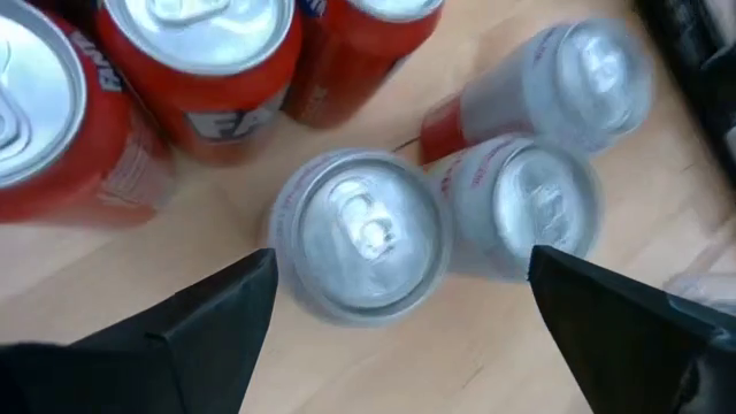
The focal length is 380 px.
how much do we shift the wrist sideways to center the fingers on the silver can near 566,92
I'd say 73 millimetres to the right.
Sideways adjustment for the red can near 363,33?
Best guess: 11 millimetres to the left.
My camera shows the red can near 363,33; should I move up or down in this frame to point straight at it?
Move up in the image.
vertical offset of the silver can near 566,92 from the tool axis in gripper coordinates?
It's 46 millimetres up in the gripper's frame.
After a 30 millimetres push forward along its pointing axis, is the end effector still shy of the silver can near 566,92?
yep
